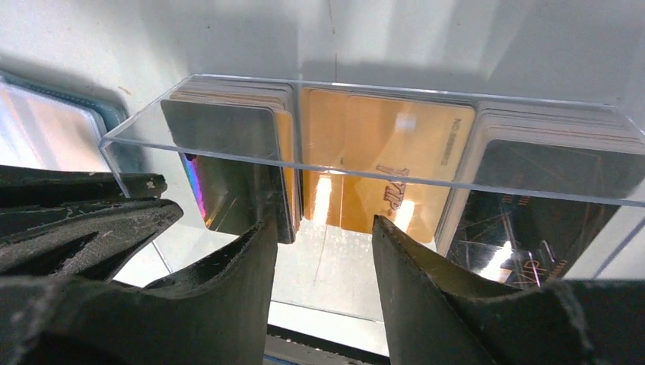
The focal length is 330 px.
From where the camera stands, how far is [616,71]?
0.123 m

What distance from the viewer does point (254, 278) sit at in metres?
0.101

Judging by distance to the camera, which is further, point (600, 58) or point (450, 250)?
point (450, 250)

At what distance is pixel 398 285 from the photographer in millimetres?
97

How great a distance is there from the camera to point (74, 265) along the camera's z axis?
0.126m

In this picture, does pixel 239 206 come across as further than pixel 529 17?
Yes

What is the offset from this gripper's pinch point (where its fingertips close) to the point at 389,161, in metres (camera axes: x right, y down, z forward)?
(0.031, -0.028, 0.005)

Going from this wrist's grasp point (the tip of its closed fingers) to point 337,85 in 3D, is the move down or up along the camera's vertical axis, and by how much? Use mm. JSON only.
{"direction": "up", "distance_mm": 63}

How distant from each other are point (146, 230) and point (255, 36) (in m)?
0.098

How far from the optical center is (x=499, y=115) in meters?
0.132

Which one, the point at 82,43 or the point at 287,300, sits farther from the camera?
the point at 287,300

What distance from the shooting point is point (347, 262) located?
0.239m

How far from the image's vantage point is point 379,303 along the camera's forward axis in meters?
0.265

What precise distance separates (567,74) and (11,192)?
21.1 cm

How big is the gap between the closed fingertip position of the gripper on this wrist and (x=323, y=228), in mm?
70

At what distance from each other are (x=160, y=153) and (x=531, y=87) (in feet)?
0.674

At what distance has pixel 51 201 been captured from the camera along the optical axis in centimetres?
12.5

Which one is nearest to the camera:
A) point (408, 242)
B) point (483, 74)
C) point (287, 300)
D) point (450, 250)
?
point (408, 242)

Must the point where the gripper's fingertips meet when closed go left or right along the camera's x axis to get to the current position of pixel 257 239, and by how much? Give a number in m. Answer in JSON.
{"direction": "left", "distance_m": 0.022}

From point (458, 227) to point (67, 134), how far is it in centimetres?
23.1

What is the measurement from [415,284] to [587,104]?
0.379 feet

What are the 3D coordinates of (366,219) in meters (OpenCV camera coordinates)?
(0.024, 0.021, 0.191)

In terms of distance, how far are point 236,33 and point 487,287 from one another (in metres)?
0.139

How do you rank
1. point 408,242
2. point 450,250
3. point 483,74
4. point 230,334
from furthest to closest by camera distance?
point 450,250 > point 483,74 > point 408,242 > point 230,334

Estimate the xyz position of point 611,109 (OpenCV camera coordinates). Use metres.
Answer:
(0.116, -0.030, 0.131)

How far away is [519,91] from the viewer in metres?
0.135

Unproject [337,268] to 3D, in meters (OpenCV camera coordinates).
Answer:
(0.009, 0.063, 0.245)
